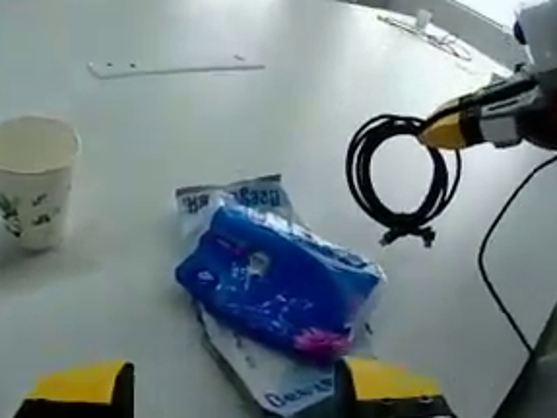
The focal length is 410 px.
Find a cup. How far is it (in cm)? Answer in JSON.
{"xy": [26, 154], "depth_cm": 27.9}
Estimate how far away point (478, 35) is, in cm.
217.3
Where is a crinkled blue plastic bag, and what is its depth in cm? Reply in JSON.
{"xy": [264, 275], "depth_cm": 28.5}
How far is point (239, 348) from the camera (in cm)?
24.8
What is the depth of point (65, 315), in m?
0.246
